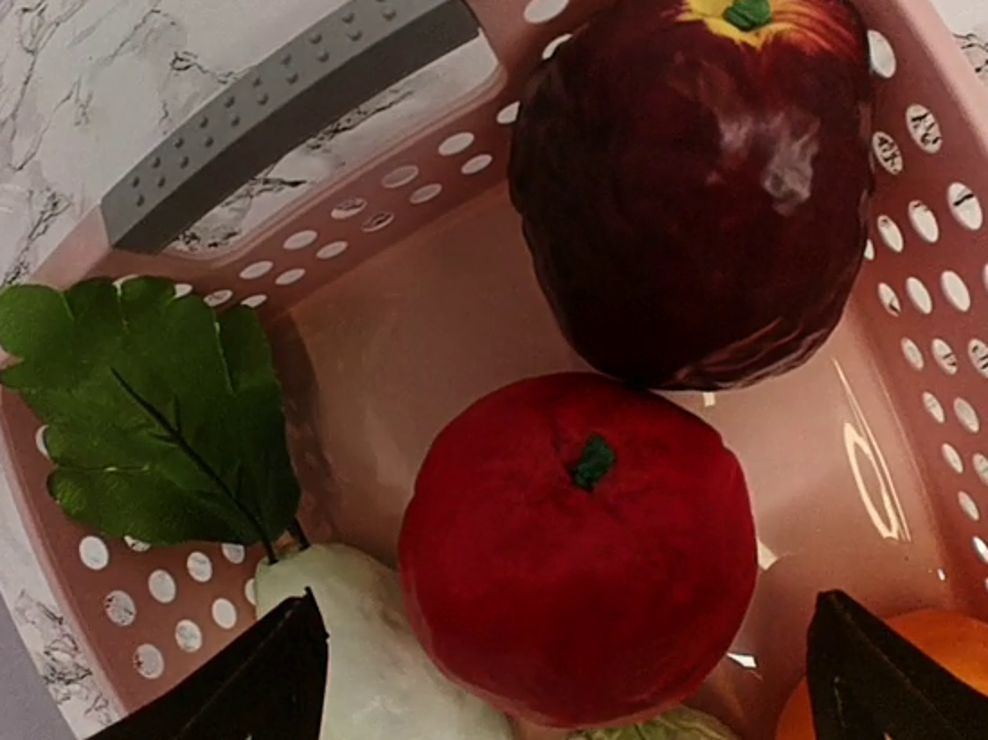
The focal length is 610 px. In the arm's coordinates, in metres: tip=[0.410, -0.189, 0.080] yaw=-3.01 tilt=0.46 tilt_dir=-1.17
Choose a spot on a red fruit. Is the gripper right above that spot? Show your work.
Red fruit: pixel (576, 541)
Spot straight below the gripper: (564, 635)
Error right in the picture ≈ 0.002 m
Error up in the picture ≈ 0.017 m
Picture right, in the arm's axes = (cos(yaw), sin(yaw)) = (cos(-3.01), sin(-3.01)) = (-0.991, -0.131)
Picture up, in the arm's axes = (-sin(yaw), cos(yaw)) = (0.131, -0.991)
Move = error right · picture right + error up · picture up = 0.002 · (-0.991, -0.131) + 0.017 · (0.131, -0.991) = (0.000, -0.017) m
Target = tip + move = (0.410, -0.189) + (0.000, -0.017) = (0.410, -0.206) m
Distance to move = √(0.000² + (-0.017)²) = 0.017 m
Lined up (within 0.02 m)? 0.017 < 0.02, so yes
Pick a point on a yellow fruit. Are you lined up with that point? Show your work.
Yellow fruit: pixel (965, 645)
Spot straight below the gripper: (564, 635)
Error right in the picture ≈ 0.092 m
Error up in the picture ≈ -0.026 m
Picture right, in the arm's axes = (cos(yaw), sin(yaw)) = (cos(-3.01), sin(-3.01)) = (-0.991, -0.131)
Picture up, in the arm's axes = (-sin(yaw), cos(yaw)) = (0.131, -0.991)
Move = error right · picture right + error up · picture up = 0.092 · (-0.991, -0.131) + (-0.026) · (0.131, -0.991) = (-0.095, 0.014) m
Target = tip + move = (0.410, -0.189) + (-0.095, 0.014) = (0.315, -0.175) m
Distance to move = √((-0.095)² + 0.014²) = 0.096 m
Lined up (within 0.02 m)? 0.096 ≥ 0.02, so no
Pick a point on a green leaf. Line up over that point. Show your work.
Green leaf: pixel (157, 397)
Spot straight below the gripper: (564, 635)
Error right in the picture ≈ -0.098 m
Error up in the picture ≈ 0.037 m
Picture right, in the arm's axes = (cos(yaw), sin(yaw)) = (cos(-3.01), sin(-3.01)) = (-0.991, -0.131)
Picture up, in the arm's axes = (-sin(yaw), cos(yaw)) = (0.131, -0.991)
Move = error right · picture right + error up · picture up = -0.098 · (-0.991, -0.131) + 0.037 · (0.131, -0.991) = (0.102, -0.024) m
Target = tip + move = (0.410, -0.189) + (0.102, -0.024) = (0.512, -0.213) m
Distance to move = √(0.102² + (-0.024)²) = 0.105 m
Already lined up (within 0.02 m)? 0.105 ≥ 0.02, so no
